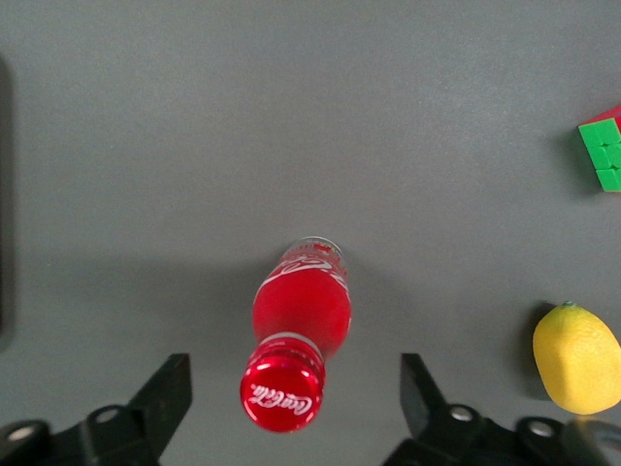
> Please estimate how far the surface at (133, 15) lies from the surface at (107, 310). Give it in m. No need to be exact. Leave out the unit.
0.24
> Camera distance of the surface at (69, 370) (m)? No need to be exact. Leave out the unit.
0.32
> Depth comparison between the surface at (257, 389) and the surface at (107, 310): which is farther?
surface at (107, 310)
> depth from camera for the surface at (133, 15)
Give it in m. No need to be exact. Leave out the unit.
0.29
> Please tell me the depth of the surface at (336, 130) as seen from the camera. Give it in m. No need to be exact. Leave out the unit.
0.29
